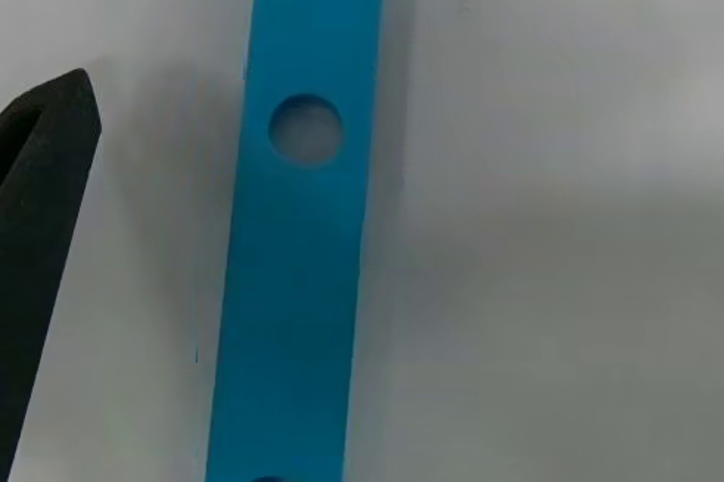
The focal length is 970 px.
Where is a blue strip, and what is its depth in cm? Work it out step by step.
Position in the image: (291, 288)
Opposite edges: (240, 146), (367, 158)
Apparent span = √((367 - 240)² + (158 - 146)²) = 128 px
Actual span ≈ 1.7 cm
Distance = focal length × actual span / apparent span = 970 × 1.7 / 128 = 12.9 cm
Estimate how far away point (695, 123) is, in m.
0.151
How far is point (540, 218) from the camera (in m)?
0.145
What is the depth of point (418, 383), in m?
0.140
